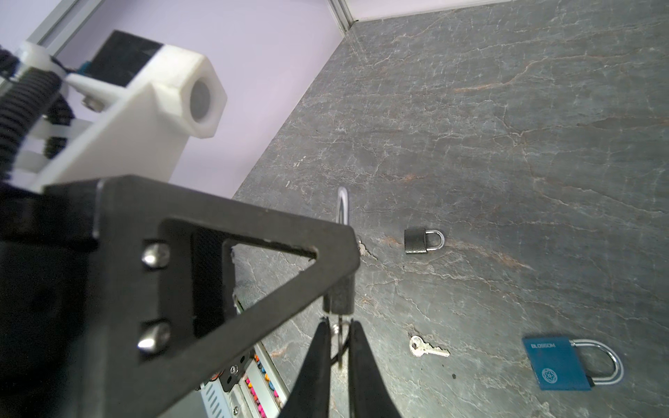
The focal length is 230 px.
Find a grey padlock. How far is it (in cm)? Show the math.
Pixel: (414, 235)
Edge pixels: (404, 241), (444, 239)
Span in pixels = √((444 - 404)² + (241 - 239)²) = 40 px
Actual span ≈ 5.2 cm
Distance = focal length × actual span / span in pixels = 230 × 5.2 / 40 = 29.9 cm
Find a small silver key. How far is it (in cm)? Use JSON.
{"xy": [419, 347], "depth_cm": 27.3}
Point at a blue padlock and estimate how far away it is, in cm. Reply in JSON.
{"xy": [551, 353], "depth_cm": 21.0}
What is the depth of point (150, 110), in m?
0.10
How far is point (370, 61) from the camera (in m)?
0.56
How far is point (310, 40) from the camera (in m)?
0.67
